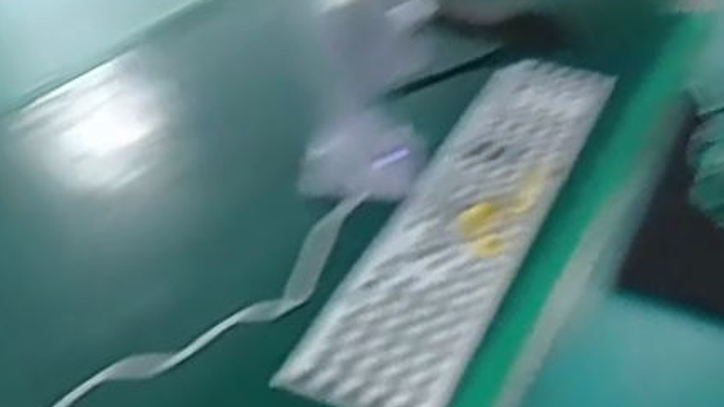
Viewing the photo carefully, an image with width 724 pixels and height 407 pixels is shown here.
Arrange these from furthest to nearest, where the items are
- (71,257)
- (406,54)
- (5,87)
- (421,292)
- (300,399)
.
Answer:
(5,87) → (71,257) → (406,54) → (421,292) → (300,399)

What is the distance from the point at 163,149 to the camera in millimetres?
1216

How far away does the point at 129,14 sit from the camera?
223.7 cm

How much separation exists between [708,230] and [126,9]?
1719mm

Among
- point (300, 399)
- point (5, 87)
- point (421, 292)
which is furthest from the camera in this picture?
point (5, 87)

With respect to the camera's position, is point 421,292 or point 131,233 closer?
point 421,292

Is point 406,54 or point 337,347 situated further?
point 406,54

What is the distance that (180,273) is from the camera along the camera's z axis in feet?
4.077

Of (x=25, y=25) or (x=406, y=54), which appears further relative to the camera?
(x=25, y=25)

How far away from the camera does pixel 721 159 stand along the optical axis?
73.0 cm

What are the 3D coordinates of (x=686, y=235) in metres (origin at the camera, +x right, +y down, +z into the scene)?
(0.261, 0.026, 0.790)

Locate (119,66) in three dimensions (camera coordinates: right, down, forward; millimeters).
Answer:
(-289, -164, 1197)

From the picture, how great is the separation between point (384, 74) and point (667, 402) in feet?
1.800

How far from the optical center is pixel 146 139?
1.211m

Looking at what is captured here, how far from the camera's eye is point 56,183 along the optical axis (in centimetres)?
116.1

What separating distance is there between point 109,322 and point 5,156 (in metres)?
0.231

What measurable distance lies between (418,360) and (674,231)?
0.313 metres

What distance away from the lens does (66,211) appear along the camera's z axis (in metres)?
1.149

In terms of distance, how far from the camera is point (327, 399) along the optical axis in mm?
566

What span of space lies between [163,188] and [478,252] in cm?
62.6

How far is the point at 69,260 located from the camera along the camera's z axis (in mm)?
1195

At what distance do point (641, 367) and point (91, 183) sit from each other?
76.3 cm

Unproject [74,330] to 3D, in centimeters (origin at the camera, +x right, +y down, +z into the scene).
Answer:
(-33.1, 14.7, 115.2)
